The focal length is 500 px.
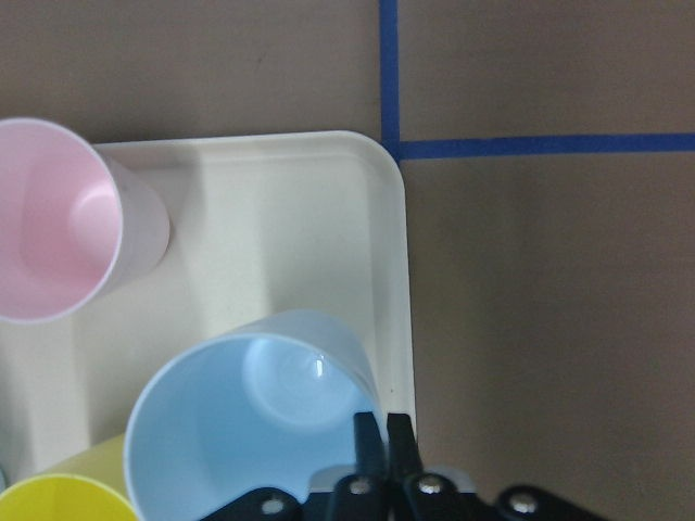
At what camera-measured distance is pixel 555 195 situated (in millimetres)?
279

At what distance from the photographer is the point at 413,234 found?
0.28m

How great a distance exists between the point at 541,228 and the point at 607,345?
0.08 metres

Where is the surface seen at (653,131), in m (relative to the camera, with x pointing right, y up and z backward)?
(0.167, 0.072, -0.278)

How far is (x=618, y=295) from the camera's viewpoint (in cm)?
28.2

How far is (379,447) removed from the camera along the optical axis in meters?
0.14

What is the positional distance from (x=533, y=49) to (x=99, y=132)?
242 mm

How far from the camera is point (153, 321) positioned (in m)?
0.28

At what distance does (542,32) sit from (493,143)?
6.6cm

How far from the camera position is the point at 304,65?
27.4cm

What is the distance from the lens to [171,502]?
15.8cm

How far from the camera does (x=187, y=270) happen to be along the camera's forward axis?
277 mm

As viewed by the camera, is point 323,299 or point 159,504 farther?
point 323,299

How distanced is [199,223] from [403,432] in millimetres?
179

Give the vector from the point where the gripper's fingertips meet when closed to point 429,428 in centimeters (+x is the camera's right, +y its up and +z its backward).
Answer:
(3.2, -3.6, -12.5)

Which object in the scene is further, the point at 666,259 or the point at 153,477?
the point at 666,259

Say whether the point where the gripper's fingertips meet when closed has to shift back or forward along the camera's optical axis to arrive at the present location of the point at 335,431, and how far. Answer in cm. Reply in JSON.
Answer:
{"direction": "forward", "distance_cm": 6.2}

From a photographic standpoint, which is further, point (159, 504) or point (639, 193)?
point (639, 193)

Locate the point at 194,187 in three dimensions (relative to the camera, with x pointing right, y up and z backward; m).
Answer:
(-0.085, 0.041, -0.275)

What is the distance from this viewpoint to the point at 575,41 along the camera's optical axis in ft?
0.90

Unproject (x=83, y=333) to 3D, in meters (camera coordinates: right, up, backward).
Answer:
(-0.147, -0.039, -0.277)

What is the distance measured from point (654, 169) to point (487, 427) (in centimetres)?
17.1

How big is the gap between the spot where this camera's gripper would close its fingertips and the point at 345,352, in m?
0.04

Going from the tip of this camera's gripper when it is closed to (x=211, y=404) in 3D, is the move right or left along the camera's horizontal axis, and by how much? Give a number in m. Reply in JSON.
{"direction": "left", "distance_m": 0.066}
